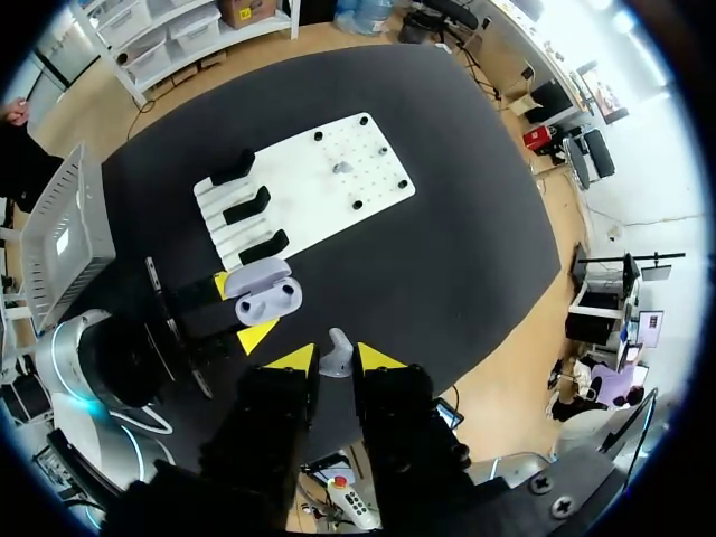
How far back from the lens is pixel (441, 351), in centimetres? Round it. 35 cm
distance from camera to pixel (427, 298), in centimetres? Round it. 35 cm
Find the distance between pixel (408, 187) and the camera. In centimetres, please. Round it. 34 cm
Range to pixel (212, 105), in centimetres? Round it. 29 cm
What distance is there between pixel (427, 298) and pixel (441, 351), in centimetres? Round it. 10 cm
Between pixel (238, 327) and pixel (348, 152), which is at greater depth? Pixel (348, 152)
